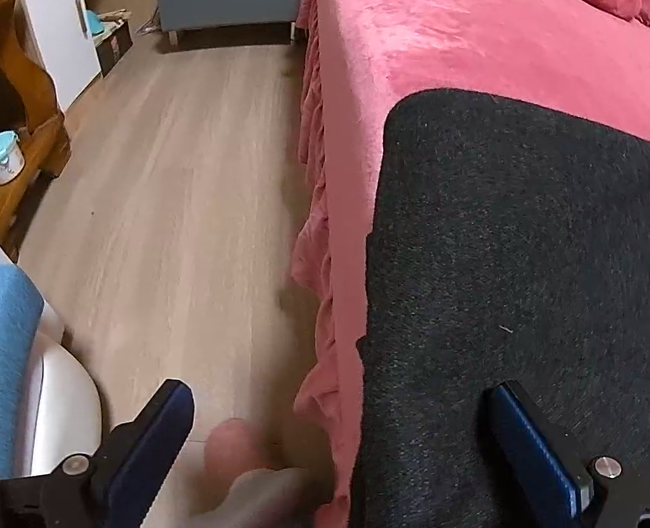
Distance of the spot at pixel <185, 501> from the lens?
Answer:
About 50.0cm
how far away is the red bed cover near <471, 32> from the camera in this shot
Answer:
About 37.6cm
What is the depth value of the cabinet near <58, 13>?
Answer:
About 77.3cm
Give the depth of the wooden floor near <178, 183> relative to the camera.
Answer:
About 90.1cm
When you look at this picture and think about how far things are from the camera, which would you say is nearer, the spot at pixel <161, 72> or the spot at pixel <433, 276>?
Answer:
The spot at pixel <433, 276>
Which is nearer to the camera, would you say: the spot at pixel <142, 104> or the spot at pixel <154, 378>?
Answer:
The spot at pixel <154, 378>
